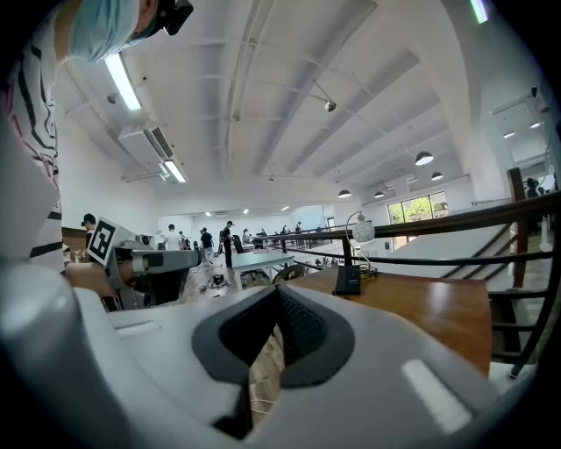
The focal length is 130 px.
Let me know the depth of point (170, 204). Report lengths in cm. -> 405.4
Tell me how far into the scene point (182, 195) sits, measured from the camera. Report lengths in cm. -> 420.0
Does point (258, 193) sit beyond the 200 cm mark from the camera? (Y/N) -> Y
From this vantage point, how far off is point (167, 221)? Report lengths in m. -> 4.446
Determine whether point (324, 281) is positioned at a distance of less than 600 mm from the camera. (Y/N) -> N
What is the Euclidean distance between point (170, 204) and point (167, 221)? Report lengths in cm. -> 87.9
